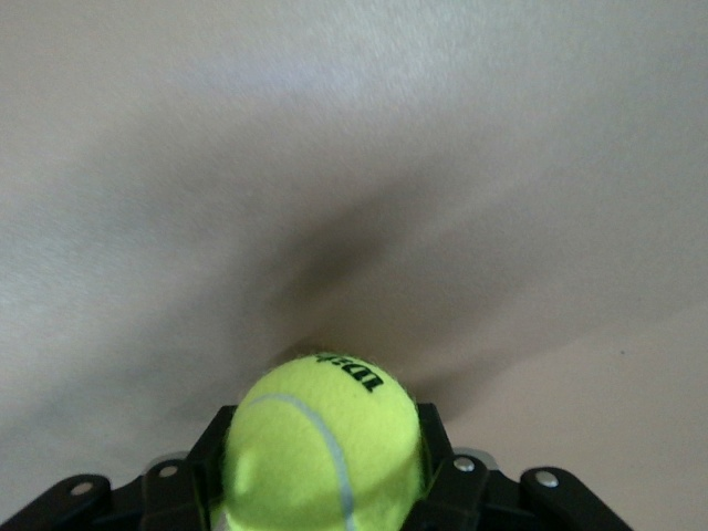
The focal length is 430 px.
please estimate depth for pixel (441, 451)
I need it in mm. 123 millimetres
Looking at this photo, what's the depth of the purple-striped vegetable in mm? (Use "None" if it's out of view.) None
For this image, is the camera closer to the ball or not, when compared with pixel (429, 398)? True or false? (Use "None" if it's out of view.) true
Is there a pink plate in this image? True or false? false
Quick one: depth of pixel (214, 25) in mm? 127 millimetres
